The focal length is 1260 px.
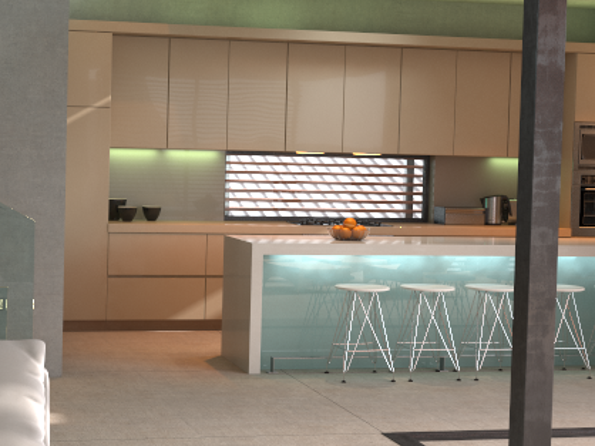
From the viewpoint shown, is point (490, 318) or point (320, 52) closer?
point (490, 318)

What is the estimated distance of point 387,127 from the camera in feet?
36.9

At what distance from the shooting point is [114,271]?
10.4 meters

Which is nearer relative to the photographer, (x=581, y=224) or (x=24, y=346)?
(x=24, y=346)

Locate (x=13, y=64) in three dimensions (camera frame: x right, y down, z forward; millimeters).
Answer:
(-1845, -1028, 8039)

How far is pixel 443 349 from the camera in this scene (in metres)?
8.68

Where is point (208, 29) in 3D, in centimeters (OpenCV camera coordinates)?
(-75, -162, 1049)

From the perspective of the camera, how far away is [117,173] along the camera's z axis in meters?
10.9

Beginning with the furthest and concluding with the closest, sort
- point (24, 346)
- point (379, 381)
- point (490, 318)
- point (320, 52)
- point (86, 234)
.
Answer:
1. point (320, 52)
2. point (86, 234)
3. point (490, 318)
4. point (379, 381)
5. point (24, 346)

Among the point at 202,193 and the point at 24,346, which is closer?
the point at 24,346

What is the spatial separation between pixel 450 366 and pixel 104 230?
306cm

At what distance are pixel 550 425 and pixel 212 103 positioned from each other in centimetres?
619

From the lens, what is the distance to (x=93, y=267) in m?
10.3

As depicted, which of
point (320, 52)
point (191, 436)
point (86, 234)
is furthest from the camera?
point (320, 52)

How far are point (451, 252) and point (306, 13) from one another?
330cm

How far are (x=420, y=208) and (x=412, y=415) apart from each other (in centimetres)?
469

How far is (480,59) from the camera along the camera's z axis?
11472mm

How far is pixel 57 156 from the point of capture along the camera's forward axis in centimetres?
816

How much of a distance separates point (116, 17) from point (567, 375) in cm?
483

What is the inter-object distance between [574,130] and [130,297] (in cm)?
428

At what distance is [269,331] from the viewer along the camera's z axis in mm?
8840

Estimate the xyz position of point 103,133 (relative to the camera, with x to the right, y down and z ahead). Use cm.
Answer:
(-160, -74, 1028)

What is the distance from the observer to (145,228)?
1042cm
